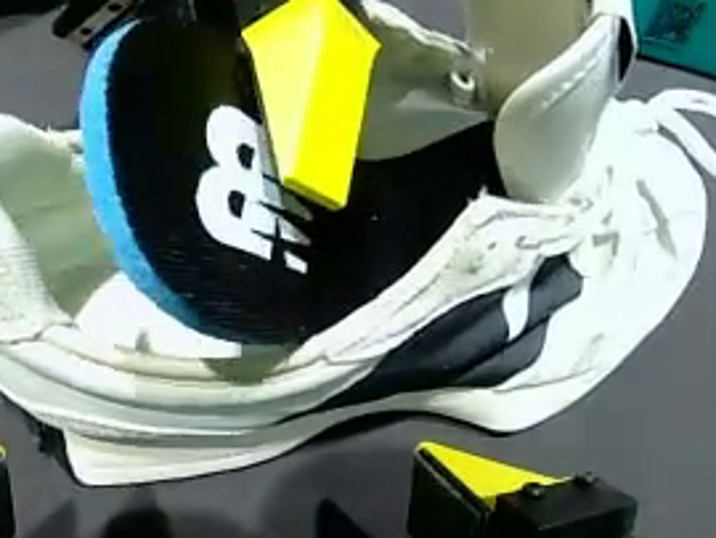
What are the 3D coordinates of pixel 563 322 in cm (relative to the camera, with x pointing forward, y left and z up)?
(17.3, -6.7, -1.7)

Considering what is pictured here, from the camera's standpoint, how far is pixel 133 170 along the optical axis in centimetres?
7.3

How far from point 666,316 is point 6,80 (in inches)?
14.50

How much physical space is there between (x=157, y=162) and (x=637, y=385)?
0.226 metres

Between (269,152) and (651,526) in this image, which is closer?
(269,152)

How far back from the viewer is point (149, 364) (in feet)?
0.356

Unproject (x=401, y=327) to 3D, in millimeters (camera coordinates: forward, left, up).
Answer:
(115, -9, -12)

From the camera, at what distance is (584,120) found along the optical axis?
3.92 inches

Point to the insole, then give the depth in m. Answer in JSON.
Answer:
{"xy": [200, 189], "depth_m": 0.085}

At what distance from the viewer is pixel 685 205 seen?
0.199 metres

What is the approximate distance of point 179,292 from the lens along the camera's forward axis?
0.256ft

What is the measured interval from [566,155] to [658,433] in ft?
0.562

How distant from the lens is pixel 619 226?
0.174m

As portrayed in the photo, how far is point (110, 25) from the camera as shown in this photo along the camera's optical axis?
158 millimetres

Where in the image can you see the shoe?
(465, 311)

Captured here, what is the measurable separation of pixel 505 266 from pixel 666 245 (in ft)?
0.365

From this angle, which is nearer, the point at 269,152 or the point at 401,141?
the point at 269,152

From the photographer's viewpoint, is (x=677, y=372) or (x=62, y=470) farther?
(x=677, y=372)

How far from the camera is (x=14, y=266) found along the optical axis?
9.2cm
